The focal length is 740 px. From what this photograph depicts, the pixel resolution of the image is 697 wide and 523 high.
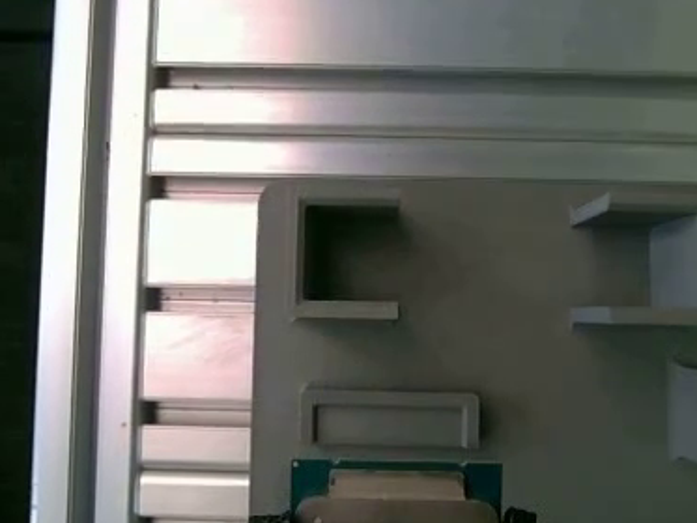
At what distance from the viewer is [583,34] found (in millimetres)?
266

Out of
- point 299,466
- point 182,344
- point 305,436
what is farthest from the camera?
point 182,344

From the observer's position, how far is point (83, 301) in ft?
0.866

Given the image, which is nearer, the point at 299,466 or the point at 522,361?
the point at 299,466

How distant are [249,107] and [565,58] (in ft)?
0.378

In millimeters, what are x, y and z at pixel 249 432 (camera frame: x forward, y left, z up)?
(254, 34, -58)

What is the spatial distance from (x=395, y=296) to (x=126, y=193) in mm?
103

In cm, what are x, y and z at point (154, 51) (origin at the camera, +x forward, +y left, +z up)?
(27.0, 7.1, 7.7)

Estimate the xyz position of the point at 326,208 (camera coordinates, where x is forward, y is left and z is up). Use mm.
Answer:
(228, 7, 16)

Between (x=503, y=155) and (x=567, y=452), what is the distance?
0.344 ft

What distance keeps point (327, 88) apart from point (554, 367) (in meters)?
0.126

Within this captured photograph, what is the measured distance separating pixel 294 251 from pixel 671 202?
0.365 ft

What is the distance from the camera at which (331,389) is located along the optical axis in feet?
0.806

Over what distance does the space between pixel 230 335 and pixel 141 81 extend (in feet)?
0.319

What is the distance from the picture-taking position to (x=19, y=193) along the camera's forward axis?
1118 mm

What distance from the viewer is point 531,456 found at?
25.1 centimetres

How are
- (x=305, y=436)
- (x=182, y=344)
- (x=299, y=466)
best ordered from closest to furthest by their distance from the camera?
1. (x=299, y=466)
2. (x=305, y=436)
3. (x=182, y=344)

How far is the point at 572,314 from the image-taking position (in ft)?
0.821

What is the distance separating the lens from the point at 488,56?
0.873 feet

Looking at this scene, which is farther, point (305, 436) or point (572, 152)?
point (572, 152)

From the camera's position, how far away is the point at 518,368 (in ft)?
0.829

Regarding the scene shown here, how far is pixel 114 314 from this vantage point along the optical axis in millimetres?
263
